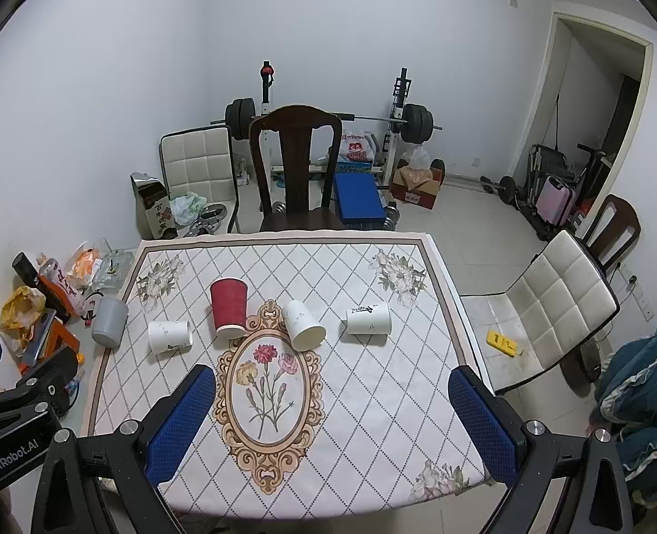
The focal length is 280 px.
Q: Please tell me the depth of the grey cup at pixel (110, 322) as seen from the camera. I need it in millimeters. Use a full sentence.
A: The grey cup at pixel (110, 322) sits 501 mm from the camera.
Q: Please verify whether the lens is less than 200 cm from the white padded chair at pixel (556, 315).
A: yes
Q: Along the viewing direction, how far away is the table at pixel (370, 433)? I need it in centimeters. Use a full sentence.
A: Looking through the camera, the table at pixel (370, 433) is about 45.0 cm away.
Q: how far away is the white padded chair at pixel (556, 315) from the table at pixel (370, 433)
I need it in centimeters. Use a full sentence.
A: Measured point to point, the table at pixel (370, 433) and the white padded chair at pixel (556, 315) are 88.9 cm apart.
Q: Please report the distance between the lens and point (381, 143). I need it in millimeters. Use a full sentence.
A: Seen from the camera, point (381, 143) lies at a depth of 2350 mm.
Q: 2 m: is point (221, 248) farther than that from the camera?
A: no
